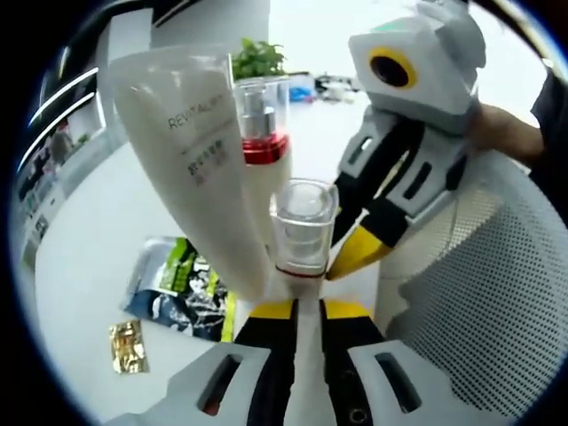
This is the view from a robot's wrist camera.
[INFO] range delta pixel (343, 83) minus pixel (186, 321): 88 centimeters
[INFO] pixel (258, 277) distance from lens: 12 centimeters
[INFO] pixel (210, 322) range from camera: 14 centimeters
